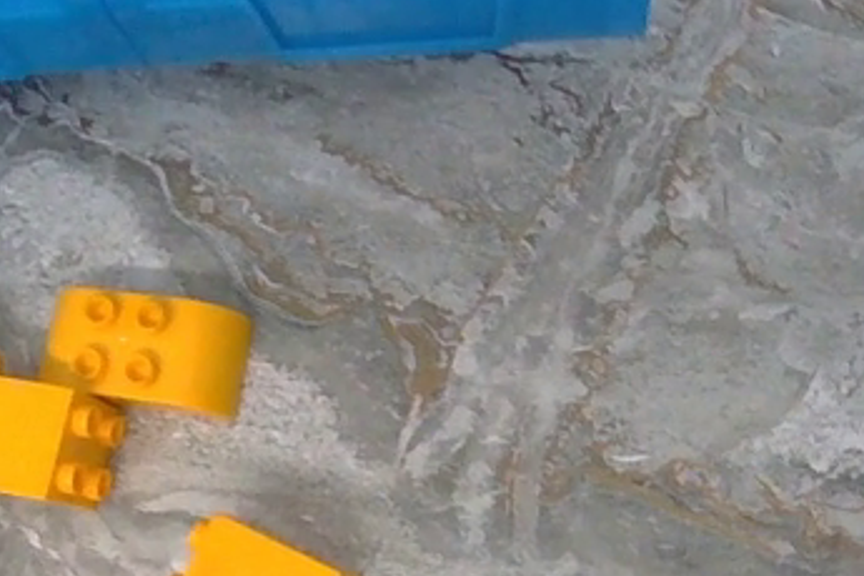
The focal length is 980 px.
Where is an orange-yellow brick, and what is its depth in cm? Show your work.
Position in the image: (13, 437)
Endpoints: (17, 495), (36, 381)
Apparent size = √((36 - 17)² + (495 - 381)²) = 116 px
Actual size ≈ 3.2 cm
Distance from the camera = focal length × actual size / apparent size = 980 × 3.2 / 116 = 27.0 cm
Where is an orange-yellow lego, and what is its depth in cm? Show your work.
Position in the image: (156, 349)
Endpoints: (50, 332), (245, 365)
Apparent size = √((245 - 50)² + (365 - 332)²) = 198 px
Actual size ≈ 5.9 cm
Distance from the camera = focal length × actual size / apparent size = 980 × 5.9 / 198 = 29.2 cm
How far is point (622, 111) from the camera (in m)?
0.306
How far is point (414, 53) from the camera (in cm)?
29.8
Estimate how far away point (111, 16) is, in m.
0.277
